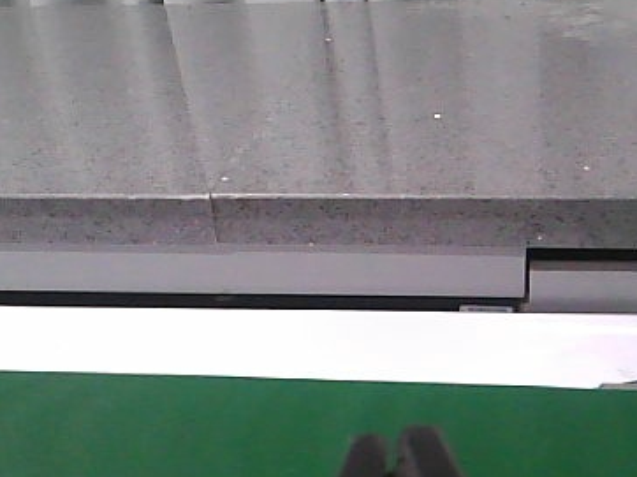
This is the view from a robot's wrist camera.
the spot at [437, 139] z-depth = 66.8 centimetres.
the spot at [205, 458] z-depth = 40.2 centimetres.
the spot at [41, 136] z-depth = 73.7 centimetres.
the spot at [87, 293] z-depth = 67.4 centimetres.
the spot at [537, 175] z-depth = 59.2 centimetres.
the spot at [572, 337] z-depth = 58.1 centimetres.
